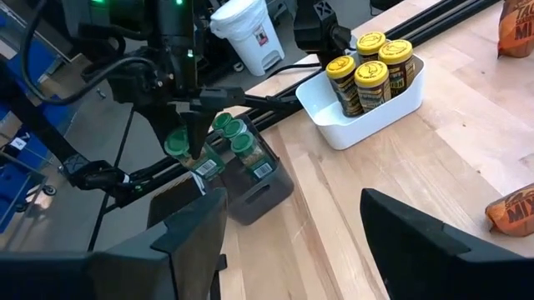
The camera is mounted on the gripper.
With respect to the gripper tips, the lateral displacement of the green-lidded jar near (206, 167) is 105 mm to the left.
Measured sideways from the fingers, the position of the white tray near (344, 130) is 115 mm to the right.
In the gripper's forward direction, the gap from the tips to the green-lidded jar near (206, 167) measures 285 mm.
The approach-axis offset between the TCP and the white tray is 338 mm.
